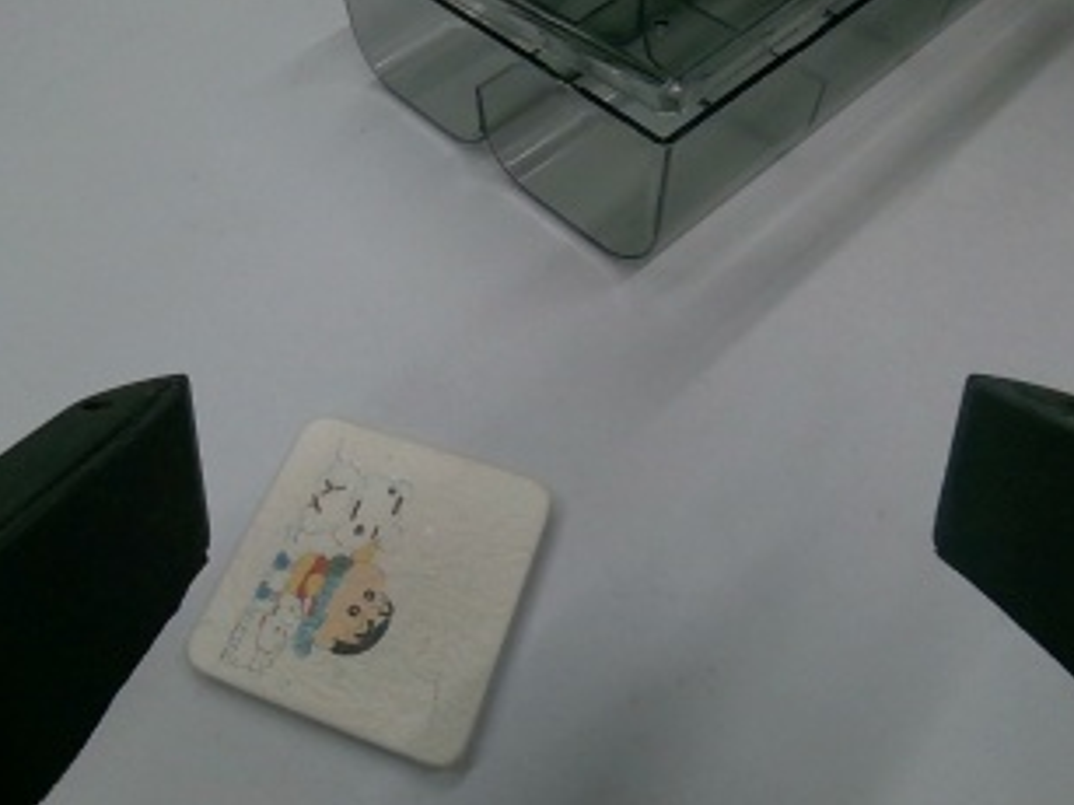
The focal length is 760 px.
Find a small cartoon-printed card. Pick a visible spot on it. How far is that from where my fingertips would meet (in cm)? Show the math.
Where the fingertips would meet: pixel (582, 405), depth ≈ 11.2 cm
Small cartoon-printed card: pixel (351, 628), depth ≈ 14.6 cm
Ahead = object depth - fingertip depth = 14.6 - 11.2 = 3.4 cm
Right of the fingertips ≈ -4.1 cm
Down from the fingertips ≈ 4.4 cm
Distance = √(ahead² + right² + down²) = √(3.4² + (-4.1)² + 4.4²) = 6.9 cm
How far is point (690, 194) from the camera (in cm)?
17.5
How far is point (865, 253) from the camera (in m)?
0.190
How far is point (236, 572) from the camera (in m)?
0.153
